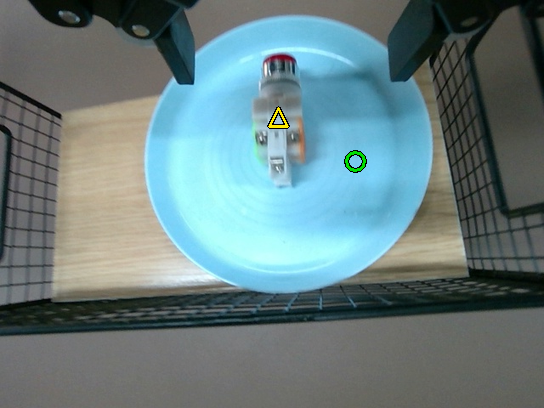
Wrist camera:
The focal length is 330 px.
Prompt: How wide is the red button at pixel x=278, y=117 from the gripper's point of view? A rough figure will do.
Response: 3 cm

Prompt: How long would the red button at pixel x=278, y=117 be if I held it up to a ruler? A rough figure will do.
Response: 8 cm

